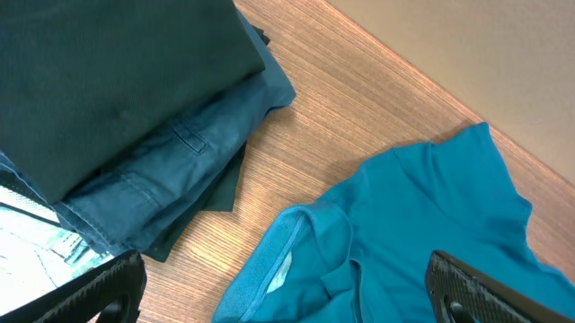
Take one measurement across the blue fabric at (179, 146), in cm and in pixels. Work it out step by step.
Real size ≈ 22.4 cm
Edges: (88, 241), (269, 53)
Size in pixels = sqrt((269 - 88)^2 + (241 - 53)^2) = 261 px
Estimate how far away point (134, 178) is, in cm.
21.6
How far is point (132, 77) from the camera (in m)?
0.194
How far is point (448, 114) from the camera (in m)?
0.452
